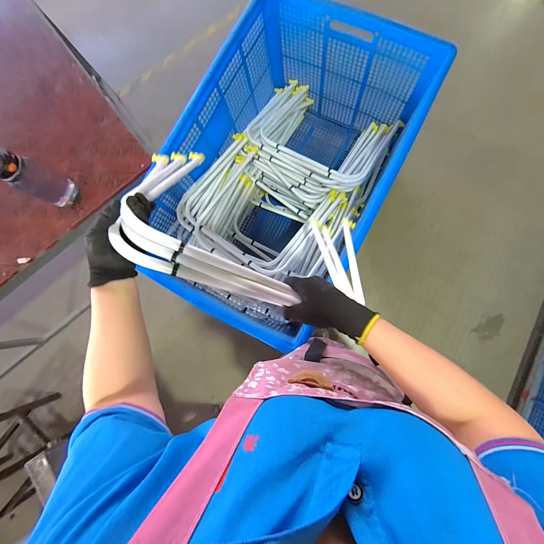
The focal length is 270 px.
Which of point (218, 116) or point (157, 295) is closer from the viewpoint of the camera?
point (218, 116)

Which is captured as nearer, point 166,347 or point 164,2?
point 166,347

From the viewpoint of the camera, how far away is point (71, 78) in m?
0.94

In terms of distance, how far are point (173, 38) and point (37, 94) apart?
66.04 inches

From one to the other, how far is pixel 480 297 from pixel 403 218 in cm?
57.2

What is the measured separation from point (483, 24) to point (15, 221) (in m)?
2.58

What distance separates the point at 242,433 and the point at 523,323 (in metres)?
1.75

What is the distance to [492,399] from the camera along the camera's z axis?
0.927ft

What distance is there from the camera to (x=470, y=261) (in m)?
1.37

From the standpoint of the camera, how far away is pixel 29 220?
0.89 metres

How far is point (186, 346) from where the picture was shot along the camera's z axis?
155.5cm

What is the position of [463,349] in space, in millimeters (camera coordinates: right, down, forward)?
(963, 391, 1336)

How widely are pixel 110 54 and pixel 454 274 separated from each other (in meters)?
2.74

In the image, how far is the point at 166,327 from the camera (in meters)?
1.53

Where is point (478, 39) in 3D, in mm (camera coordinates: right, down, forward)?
(1266, -1418, 1619)

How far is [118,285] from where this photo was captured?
0.40 meters

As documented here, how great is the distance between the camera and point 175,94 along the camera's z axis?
1.68m

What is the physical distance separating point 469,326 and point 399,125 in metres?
1.03

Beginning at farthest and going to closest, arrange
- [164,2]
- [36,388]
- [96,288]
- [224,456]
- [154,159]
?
[164,2]
[36,388]
[154,159]
[96,288]
[224,456]

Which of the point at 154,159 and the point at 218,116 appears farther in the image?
the point at 218,116

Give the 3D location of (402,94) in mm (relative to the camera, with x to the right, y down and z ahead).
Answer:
(511, -688, 1039)

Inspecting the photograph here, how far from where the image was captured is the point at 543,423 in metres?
1.10

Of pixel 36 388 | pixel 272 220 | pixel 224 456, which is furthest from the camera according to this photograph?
pixel 36 388
